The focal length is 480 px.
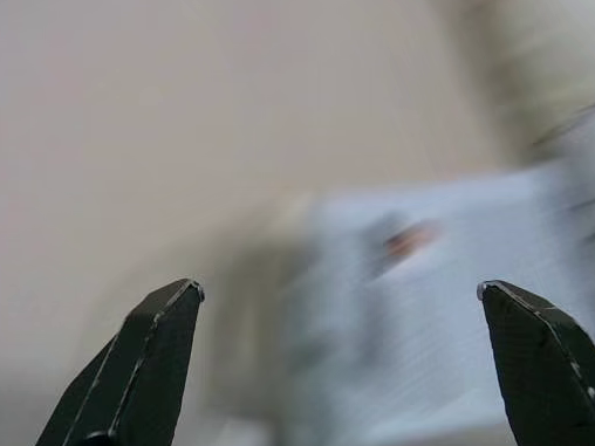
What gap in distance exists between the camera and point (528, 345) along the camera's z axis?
0.286 ft

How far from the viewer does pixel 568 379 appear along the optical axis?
73 millimetres

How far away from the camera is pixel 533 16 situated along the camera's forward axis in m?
0.25

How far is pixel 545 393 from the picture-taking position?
0.259 feet

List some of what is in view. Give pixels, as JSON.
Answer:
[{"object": "blurred booklet", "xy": [437, 307]}]

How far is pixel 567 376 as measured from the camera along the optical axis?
74 millimetres

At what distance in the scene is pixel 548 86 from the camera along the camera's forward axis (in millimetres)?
249

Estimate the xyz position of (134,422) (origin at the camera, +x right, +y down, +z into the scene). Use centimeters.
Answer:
(-2.5, 3.0, 7.1)

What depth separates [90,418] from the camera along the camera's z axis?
0.220 ft

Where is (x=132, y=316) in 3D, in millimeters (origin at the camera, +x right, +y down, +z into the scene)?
(-30, 17, 86)

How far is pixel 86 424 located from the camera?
66mm

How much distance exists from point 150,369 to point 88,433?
15mm

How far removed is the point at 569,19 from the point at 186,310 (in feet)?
0.79

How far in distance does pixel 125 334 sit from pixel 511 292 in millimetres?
77

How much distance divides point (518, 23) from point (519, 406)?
0.767 feet
